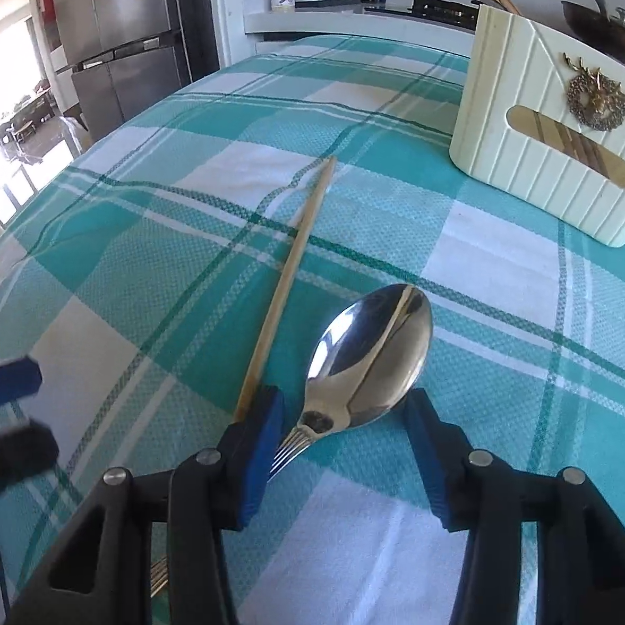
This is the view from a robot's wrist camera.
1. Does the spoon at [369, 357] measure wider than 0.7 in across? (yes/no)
yes
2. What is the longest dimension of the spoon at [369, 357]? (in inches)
2.8 in
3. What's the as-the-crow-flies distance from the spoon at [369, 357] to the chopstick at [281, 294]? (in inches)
2.3 in
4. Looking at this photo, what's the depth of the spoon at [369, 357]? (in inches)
4.3 in
